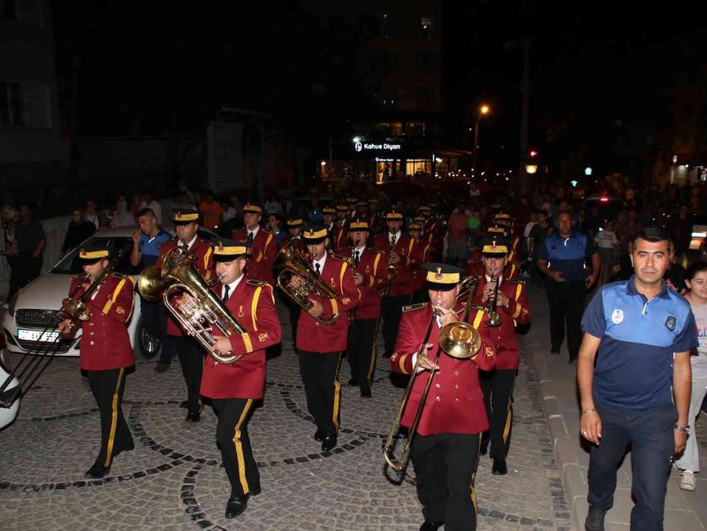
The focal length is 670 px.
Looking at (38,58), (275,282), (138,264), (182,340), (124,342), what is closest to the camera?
(124,342)

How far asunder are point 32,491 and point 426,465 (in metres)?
3.49

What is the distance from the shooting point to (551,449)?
22.2 feet

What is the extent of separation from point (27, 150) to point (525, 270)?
1917 centimetres

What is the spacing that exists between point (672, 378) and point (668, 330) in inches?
14.5

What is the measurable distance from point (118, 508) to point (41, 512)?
606mm

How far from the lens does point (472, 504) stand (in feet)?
14.8

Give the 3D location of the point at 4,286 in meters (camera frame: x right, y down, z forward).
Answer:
(-7.67, 0.46, 14.50)

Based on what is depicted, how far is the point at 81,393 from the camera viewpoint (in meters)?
8.16

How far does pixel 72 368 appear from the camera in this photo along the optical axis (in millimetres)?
9130

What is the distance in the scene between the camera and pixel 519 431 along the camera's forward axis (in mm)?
7204

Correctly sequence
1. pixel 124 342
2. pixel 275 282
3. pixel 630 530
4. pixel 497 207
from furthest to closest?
pixel 497 207 → pixel 275 282 → pixel 124 342 → pixel 630 530

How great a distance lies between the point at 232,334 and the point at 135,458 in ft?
7.19

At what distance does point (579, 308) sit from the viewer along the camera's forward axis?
9.19 m

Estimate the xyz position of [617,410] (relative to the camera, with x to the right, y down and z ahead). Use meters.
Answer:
(1.76, 0.96, 4.47)

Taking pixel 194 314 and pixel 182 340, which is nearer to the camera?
pixel 194 314

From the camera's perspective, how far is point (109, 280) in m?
5.97

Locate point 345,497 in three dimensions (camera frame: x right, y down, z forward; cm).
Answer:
(-7, 198, 567)

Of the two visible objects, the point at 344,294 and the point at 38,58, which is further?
the point at 38,58

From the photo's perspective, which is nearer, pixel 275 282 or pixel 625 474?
pixel 625 474

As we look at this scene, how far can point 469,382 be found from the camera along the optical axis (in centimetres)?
459

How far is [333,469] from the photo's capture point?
244 inches

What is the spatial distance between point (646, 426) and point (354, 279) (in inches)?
139
